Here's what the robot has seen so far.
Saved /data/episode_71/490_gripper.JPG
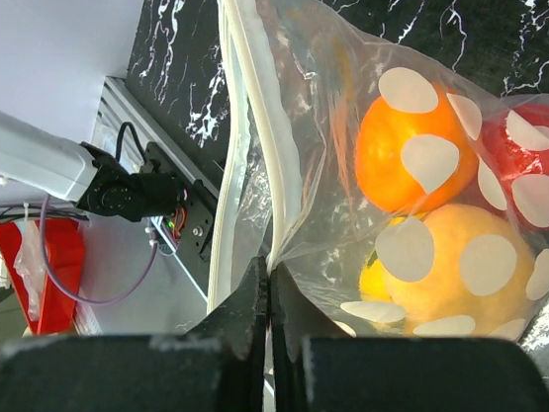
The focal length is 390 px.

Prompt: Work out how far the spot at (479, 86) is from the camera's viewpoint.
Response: 29.0 centimeters

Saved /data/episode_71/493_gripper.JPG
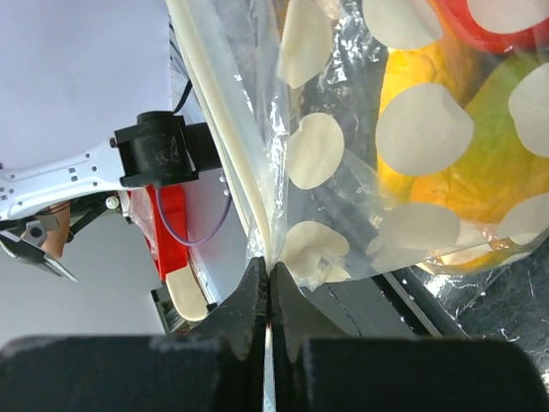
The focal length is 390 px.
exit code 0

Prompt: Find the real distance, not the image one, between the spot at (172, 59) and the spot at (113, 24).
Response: 11.6 centimeters

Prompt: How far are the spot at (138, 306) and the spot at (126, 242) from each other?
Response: 44.3 centimeters

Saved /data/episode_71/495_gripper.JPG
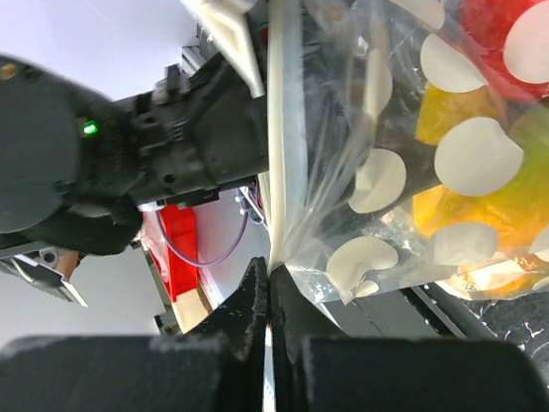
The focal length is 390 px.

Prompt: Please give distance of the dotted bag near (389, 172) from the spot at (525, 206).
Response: 7.1 centimeters

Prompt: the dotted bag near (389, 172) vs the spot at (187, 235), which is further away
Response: the spot at (187, 235)

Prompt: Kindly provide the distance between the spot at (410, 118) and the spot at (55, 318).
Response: 249.3 centimeters

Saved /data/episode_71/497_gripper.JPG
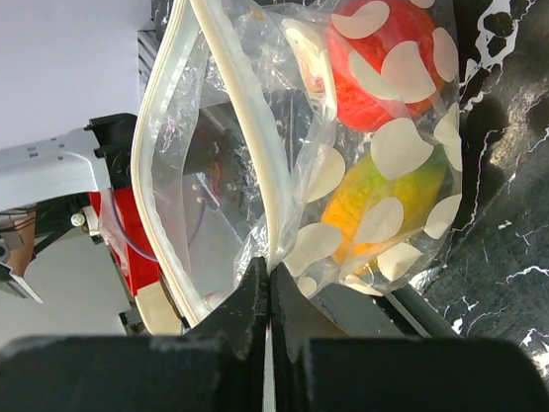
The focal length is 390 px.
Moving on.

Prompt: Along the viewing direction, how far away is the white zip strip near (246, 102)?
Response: 12.4 centimeters

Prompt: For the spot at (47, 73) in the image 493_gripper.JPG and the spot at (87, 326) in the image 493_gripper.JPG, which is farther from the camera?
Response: the spot at (87, 326) in the image 493_gripper.JPG

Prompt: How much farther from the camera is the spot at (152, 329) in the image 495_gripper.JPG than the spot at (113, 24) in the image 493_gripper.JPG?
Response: 169.6 centimeters

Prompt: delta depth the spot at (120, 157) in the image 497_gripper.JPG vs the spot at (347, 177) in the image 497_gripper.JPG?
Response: 26.9 centimeters

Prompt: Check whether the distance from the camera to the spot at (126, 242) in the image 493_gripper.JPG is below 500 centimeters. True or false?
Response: true

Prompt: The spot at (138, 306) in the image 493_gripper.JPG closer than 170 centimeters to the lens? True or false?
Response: false

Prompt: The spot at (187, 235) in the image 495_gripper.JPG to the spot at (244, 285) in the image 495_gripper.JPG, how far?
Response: 83.4 centimeters

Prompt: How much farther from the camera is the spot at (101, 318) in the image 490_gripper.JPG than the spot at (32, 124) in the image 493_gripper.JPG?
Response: 11.5 centimeters

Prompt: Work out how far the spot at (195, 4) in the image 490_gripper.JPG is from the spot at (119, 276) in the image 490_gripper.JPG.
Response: 49.4 centimeters

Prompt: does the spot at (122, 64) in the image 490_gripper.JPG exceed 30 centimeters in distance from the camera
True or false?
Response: true

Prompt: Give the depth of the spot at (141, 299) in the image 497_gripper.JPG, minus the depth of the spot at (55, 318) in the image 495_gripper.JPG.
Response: -65.3 centimeters

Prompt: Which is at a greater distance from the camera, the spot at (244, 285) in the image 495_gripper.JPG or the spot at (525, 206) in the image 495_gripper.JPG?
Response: the spot at (525, 206) in the image 495_gripper.JPG

